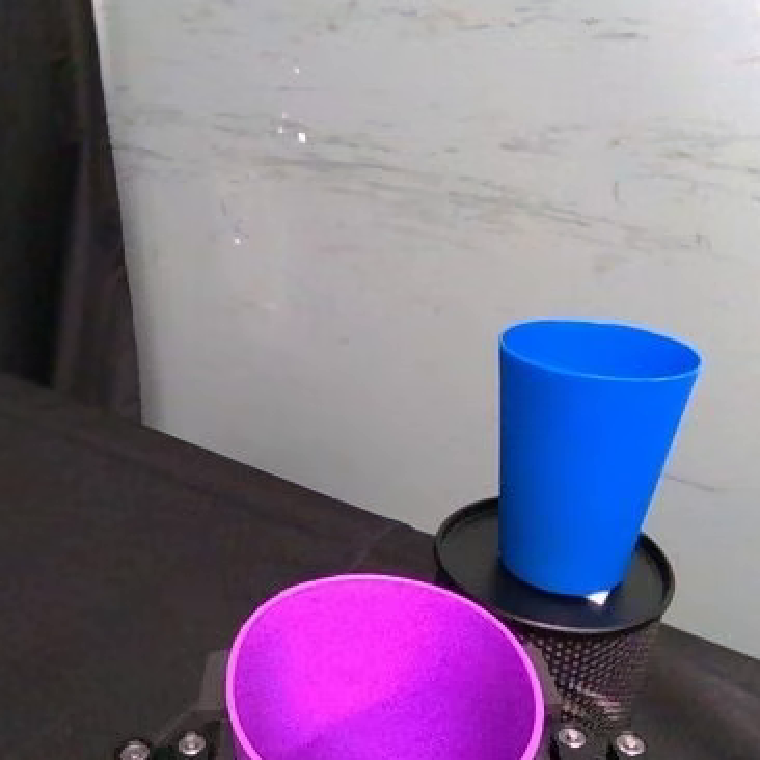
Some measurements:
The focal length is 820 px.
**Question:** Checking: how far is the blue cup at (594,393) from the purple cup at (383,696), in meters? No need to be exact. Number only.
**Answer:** 0.12

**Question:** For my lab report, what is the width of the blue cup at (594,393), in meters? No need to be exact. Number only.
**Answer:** 0.05

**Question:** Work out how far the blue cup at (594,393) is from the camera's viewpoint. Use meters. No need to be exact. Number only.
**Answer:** 0.24

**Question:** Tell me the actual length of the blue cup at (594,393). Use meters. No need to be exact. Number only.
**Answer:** 0.09

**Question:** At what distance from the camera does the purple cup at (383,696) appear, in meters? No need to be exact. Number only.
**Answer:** 0.17

